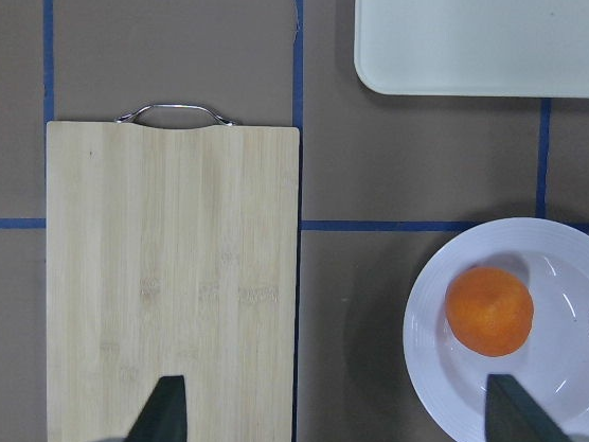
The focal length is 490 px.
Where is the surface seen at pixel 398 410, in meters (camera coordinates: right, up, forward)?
(0.106, -0.193, 0.504)

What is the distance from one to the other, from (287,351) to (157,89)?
0.28m

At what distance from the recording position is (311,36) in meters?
0.47

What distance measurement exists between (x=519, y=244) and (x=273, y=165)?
9.52 inches

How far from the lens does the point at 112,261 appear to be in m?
0.47

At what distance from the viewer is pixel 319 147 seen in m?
0.48

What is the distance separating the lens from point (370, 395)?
502mm

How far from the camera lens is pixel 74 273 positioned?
18.67 inches

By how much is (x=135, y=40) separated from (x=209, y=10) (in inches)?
3.04

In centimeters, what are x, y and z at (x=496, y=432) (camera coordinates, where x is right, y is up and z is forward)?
(5.8, -6.0, 14.1)

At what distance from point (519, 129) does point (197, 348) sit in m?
0.38

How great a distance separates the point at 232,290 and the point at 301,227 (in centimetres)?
9.1

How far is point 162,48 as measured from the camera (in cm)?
46.8

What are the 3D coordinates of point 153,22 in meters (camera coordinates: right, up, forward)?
(-0.136, 0.190, 0.466)

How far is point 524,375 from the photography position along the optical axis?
495mm

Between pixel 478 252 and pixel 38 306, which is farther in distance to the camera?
pixel 38 306

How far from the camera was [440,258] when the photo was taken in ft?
1.52

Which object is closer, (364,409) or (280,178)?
(280,178)

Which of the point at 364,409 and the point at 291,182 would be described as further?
the point at 364,409

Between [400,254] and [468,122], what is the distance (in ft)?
0.48

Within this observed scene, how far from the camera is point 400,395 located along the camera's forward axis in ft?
1.65
